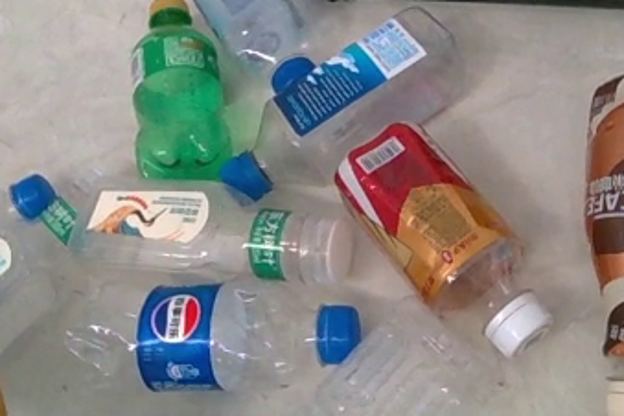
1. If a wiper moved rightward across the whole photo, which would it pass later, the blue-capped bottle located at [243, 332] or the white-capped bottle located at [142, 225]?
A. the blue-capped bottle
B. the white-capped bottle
A. the blue-capped bottle
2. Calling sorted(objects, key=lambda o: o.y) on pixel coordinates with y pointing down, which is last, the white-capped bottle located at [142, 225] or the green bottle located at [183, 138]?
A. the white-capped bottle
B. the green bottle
A. the white-capped bottle
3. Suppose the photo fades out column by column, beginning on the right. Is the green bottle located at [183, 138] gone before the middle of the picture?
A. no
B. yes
A. no
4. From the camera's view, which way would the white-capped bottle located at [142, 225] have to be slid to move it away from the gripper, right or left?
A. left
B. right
A. left
